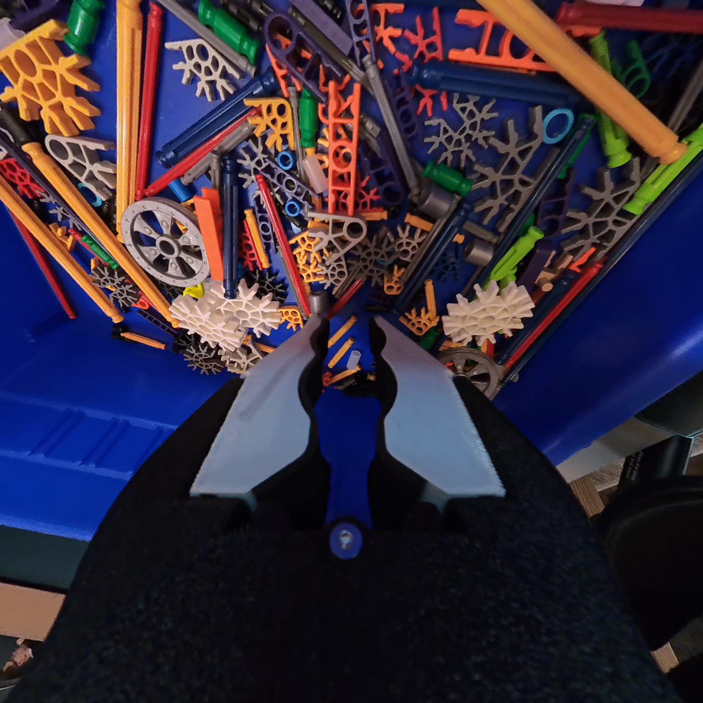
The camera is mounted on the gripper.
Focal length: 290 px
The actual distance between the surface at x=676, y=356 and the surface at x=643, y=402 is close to 2.2 cm.
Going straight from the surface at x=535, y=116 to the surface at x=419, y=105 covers 3.5 cm.
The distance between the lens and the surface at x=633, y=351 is 10.3 cm.
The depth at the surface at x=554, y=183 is 10.5 cm.
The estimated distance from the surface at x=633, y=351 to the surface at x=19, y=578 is 51.3 cm.
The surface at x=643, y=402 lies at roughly 10.7 cm from the camera.
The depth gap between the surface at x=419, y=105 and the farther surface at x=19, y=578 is 19.5 cm.
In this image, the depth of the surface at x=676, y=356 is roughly 9.3 cm.
